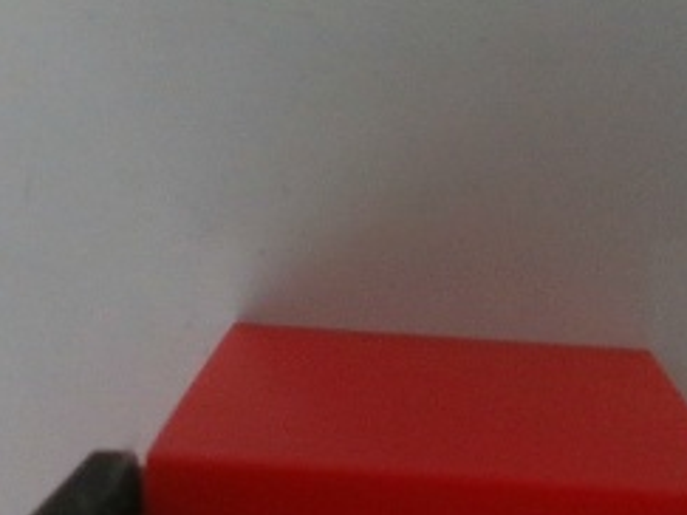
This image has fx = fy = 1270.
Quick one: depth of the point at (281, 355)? Around 136 millimeters.
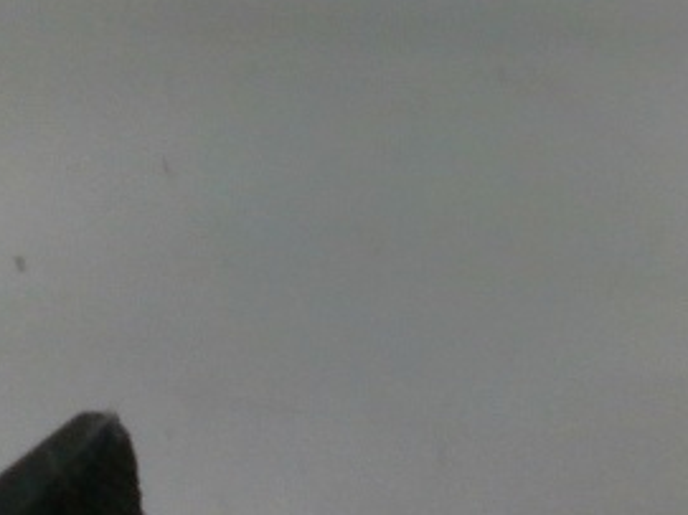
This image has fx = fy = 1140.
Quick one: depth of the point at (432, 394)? Around 309 millimeters.
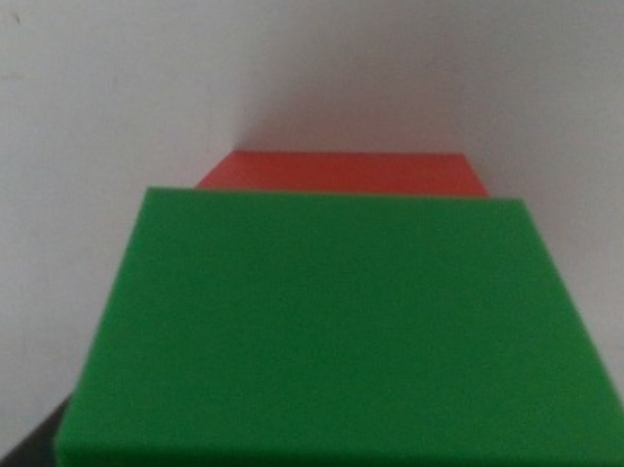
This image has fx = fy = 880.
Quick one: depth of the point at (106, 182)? Around 188 millimeters.
